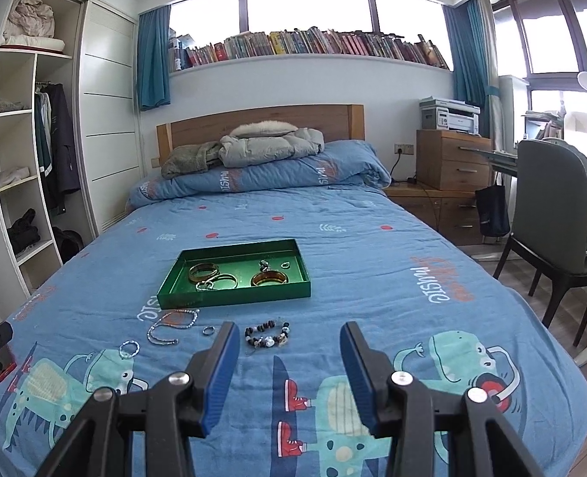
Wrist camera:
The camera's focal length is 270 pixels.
Q: Would you say point x=271, y=466 sits under 10 cm away from the camera?
A) No
B) Yes
A: A
Q: what depth is point x=166, y=370 at
A) 33.2 cm
B) 66.0 cm
A: A
Q: Could you work out the distance between point x=84, y=260 and point x=271, y=466?
A) 200.4 cm
B) 93.9 cm
A: B
Q: At what distance from the camera does point x=84, y=260 appear?
A) 46.8 cm
B) 75.1 cm
A: B
Q: Point x=285, y=277 is how far from the camera?
A) 54.2 cm
B) 28.0 cm
A: A
Q: From where the camera stands, is point x=346, y=458 or point x=65, y=301 closer?
A) point x=65, y=301
B) point x=346, y=458
A: B
